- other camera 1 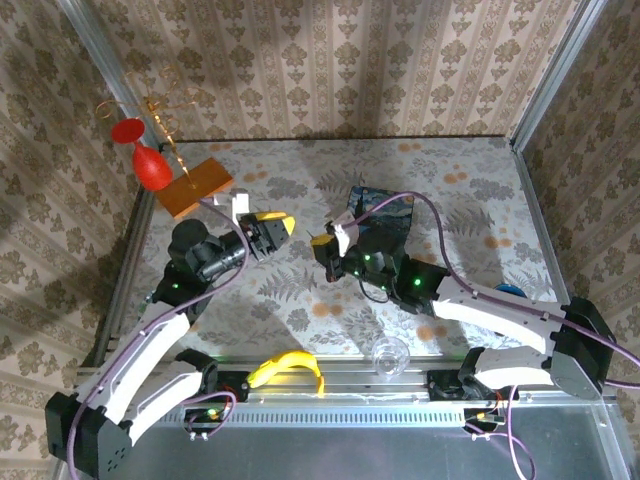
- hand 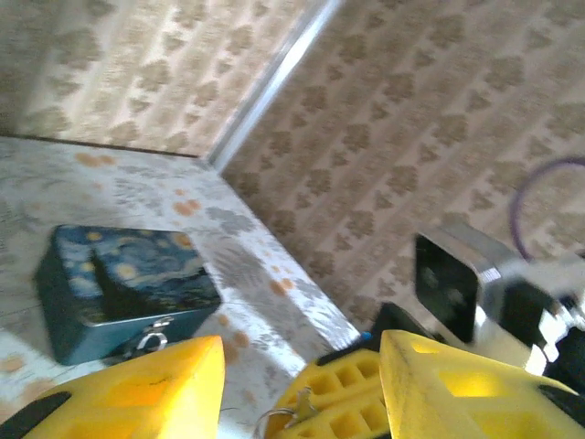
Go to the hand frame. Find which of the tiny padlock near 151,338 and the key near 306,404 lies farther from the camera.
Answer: The tiny padlock is deeper.
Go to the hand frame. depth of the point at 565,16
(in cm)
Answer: Somewhere near 62.2 cm.
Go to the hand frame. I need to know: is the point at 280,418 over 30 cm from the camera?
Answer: no
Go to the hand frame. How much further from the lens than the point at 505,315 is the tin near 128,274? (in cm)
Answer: Looks like 24.7 cm.
